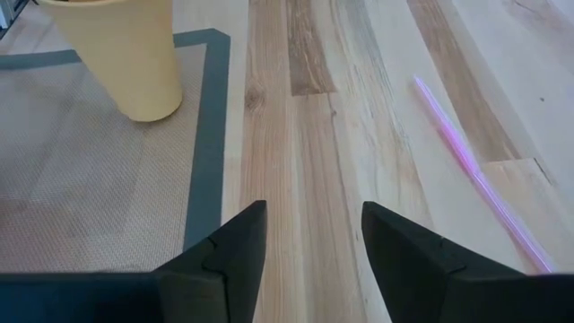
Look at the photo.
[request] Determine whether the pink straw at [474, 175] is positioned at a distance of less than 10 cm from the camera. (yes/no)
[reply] No.
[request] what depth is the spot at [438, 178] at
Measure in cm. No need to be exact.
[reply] 20 cm.
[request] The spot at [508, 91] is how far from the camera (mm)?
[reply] 235 mm.
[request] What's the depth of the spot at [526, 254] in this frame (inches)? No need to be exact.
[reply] 7 in.
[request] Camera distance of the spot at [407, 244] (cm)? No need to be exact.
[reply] 7 cm.
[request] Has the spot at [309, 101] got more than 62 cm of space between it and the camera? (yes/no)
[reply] No.
